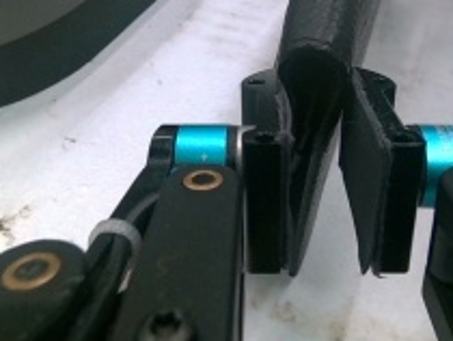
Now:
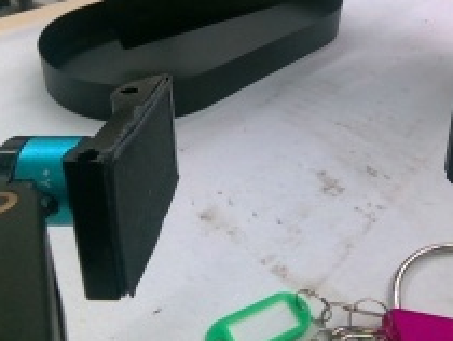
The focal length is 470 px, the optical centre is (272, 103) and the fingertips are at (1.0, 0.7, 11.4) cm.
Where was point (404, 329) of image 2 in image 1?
out of view
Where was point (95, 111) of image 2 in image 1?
out of view
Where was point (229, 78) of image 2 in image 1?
[116, 8]
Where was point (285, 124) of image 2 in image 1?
[217, 59]
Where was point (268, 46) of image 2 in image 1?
out of view
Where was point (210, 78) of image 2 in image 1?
[87, 15]
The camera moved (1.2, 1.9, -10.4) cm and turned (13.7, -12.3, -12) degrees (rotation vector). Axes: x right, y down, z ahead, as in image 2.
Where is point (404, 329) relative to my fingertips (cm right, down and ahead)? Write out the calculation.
In image 1: out of view, so can't triangulate
Estimated depth: about 19.3 cm
Right of the camera = (x - centre x) * depth / focal length = (404 - 272) * 19.3 / 470 = 5.4 cm
Down from the camera = (y - centre y) * depth / focal length = (329 - 103) * 19.3 / 470 = 9.3 cm
From the fingertips = (right, down, depth) - fingertips = (5.4, 9.3, 19.3) - (1.0, 0.7, 11.4) = (4.4, 8.6, 7.9) cm
Would the fingertips close on that exact spot? no
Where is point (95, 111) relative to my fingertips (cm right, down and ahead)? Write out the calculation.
In image 1: out of view, so can't triangulate
Estimated depth: about 31.5 cm
Right of the camera = (x - centre x) * depth / focal length = (95 - 272) * 31.5 / 470 = -11.9 cm
Down from the camera = (y - centre y) * depth / focal length = (111 - 103) * 31.5 / 470 = 0.5 cm
From the fingertips = (right, down, depth) - fingertips = (-11.9, 0.5, 31.5) - (1.0, 0.7, 11.4) = (-12.9, -0.2, 20.1) cm
Would the fingertips close on that exact spot? no
